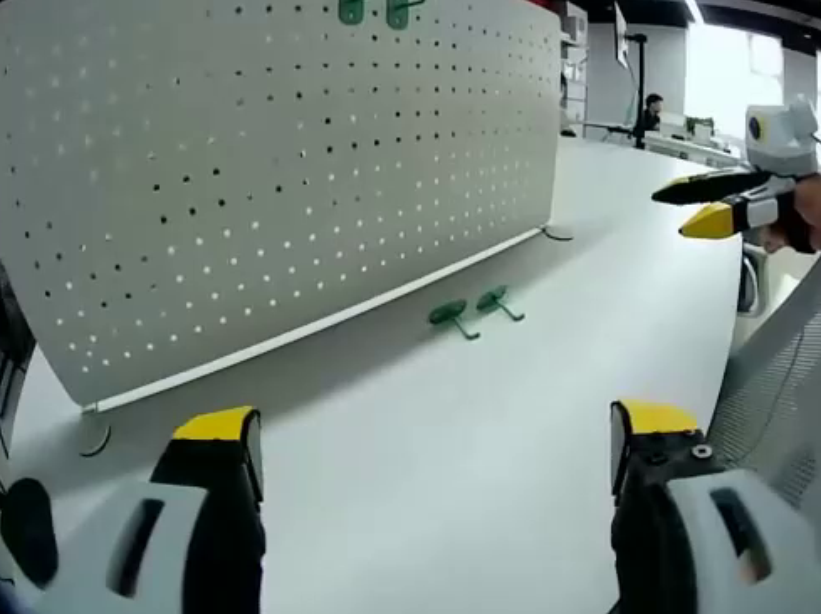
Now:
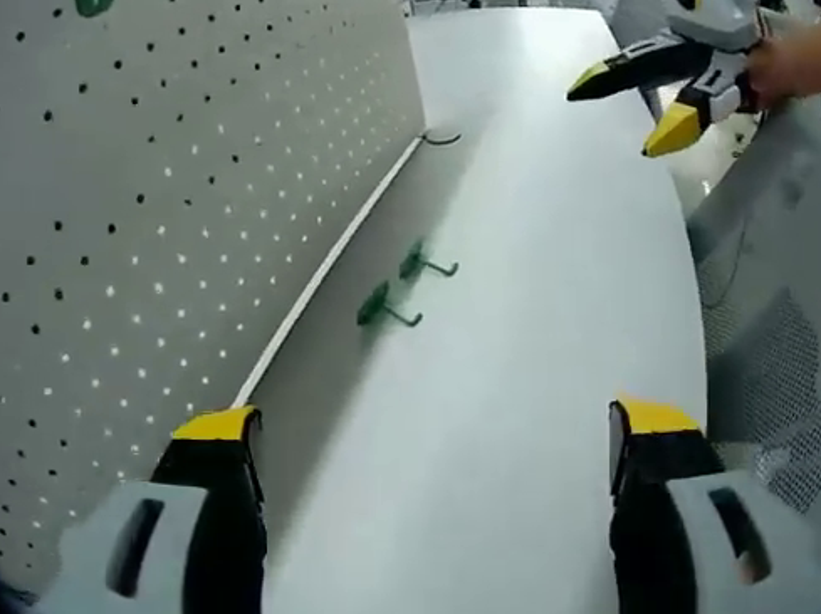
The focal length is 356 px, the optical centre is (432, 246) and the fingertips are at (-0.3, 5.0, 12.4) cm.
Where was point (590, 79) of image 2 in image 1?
[672, 186]
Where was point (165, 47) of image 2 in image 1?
[383, 70]
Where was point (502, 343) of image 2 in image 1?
[531, 375]
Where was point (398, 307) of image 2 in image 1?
[464, 323]
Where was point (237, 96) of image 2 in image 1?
[416, 125]
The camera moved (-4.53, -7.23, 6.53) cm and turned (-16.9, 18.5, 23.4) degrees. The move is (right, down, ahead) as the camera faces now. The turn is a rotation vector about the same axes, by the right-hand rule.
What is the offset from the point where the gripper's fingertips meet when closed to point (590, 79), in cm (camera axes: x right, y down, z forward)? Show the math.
Same point in image 1: (672, 186)
Lens distortion: too large to triangulate
Depth by eye ~ 22.3 cm
Right of the camera ~ 11.6 cm
Down from the camera ~ -12.3 cm
From the fingertips = (right, down, depth) - fingertips = (11.6, -12.3, 22.3) - (-0.3, 5.0, 12.4) = (11.9, -17.3, 9.9) cm
Between the fingers? no
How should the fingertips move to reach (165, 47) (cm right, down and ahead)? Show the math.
Same point in image 1: (383, 70)
Lens distortion: too large to triangulate
Depth by eye ~ 14.4 cm
Right of the camera ~ -16.3 cm
Down from the camera ~ -12.1 cm
From the fingertips = (right, down, depth) - fingertips = (-16.3, -12.1, 14.4) - (-0.3, 5.0, 12.4) = (-16.0, -17.1, 2.0) cm
Between the fingers? no
